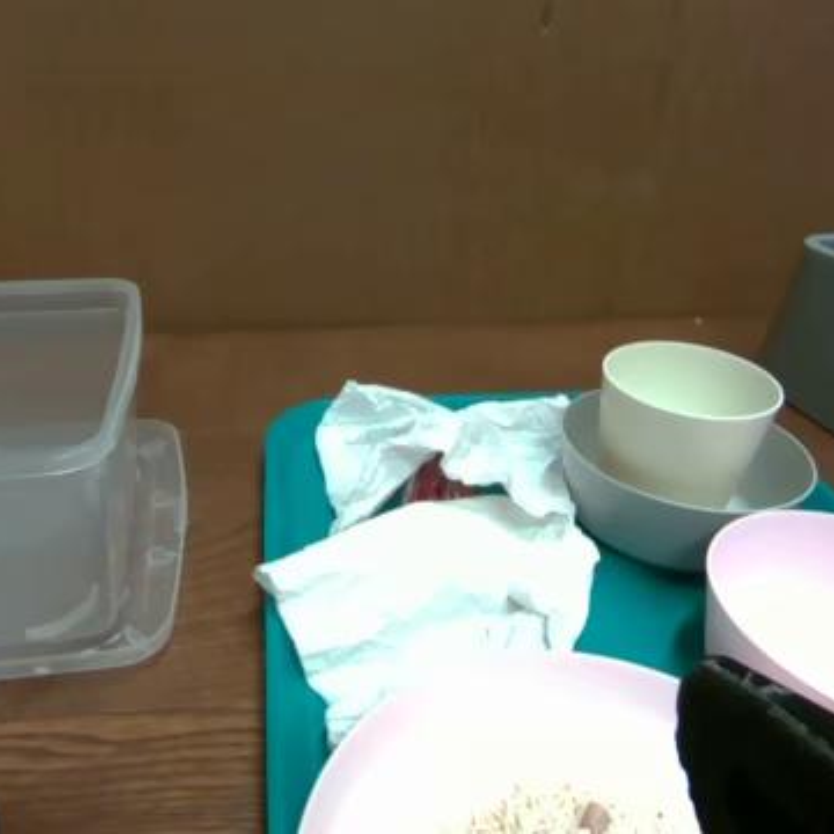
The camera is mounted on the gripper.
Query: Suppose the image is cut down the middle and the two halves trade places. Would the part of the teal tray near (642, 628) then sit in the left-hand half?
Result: Yes
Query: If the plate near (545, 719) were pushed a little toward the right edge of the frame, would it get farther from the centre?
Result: Yes
